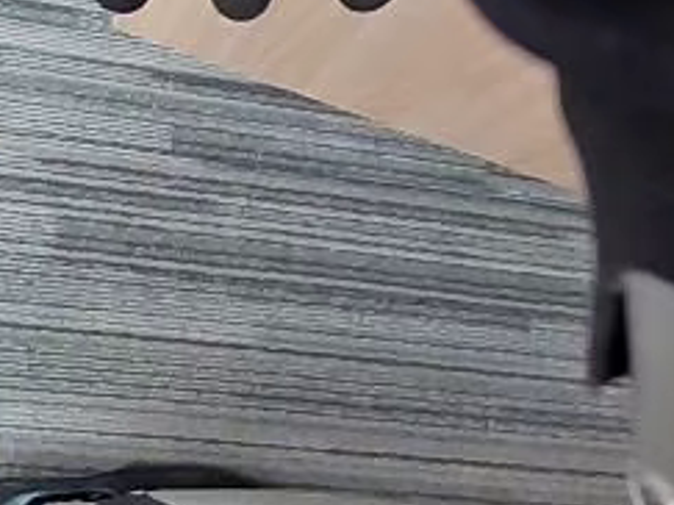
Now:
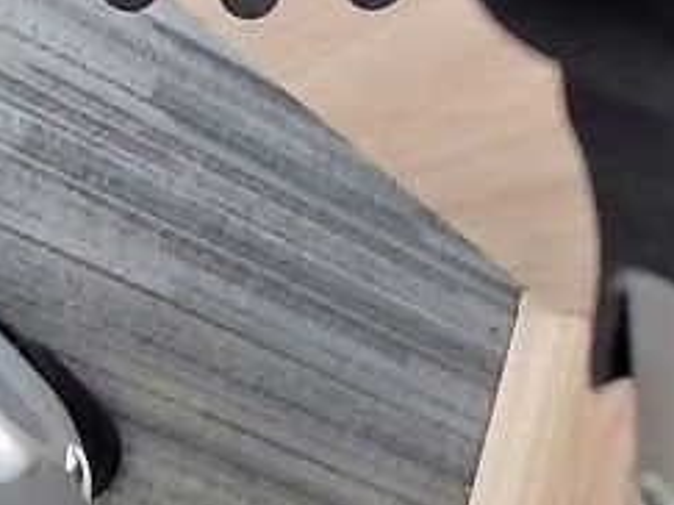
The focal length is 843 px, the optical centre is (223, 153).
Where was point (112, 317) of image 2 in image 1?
[203, 384]
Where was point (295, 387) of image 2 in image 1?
[416, 393]
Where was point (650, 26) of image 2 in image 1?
on the gripper
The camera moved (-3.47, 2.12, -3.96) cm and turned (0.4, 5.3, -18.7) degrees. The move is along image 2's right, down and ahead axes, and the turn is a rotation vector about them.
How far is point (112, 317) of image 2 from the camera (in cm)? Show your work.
Same point in image 1: (203, 384)
Lens distortion: small
Corrected for the turn = (203, 384) rotated by (-0.4, -5.3, 18.7) degrees = (51, 361)
Disparity in x = 51 - 112 = -61 px
Pixels from centre = 51 - 223 = -172 px
Depth = (focal length * move right - pixels from centre * move ahead) / disparity = (843 * (-3.47) - (-172) * (-3.96)) / (-61) = (-2925.21 - 681.12) / (-61) = -3606.33 / (-61) = 59.1 cm
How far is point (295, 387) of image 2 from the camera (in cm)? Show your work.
Same point in image 1: (416, 393)
Lens distortion: small
Corrected for the turn = (416, 393) rotated by (-0.4, -5.3, 18.7) degrees = (251, 433)
Disparity in y = 433 - 387 = 46 px
Pixels from centre = 433 - 153 = 280 px
Depth = (focal length * move down - pixels from centre * move ahead) / disparity = (843 * 2.12 - 280 * (-3.96)) / 46 = (1787.16 - (-1108.8)) / 46 = 2895.96 / 46 = 63.0 cm
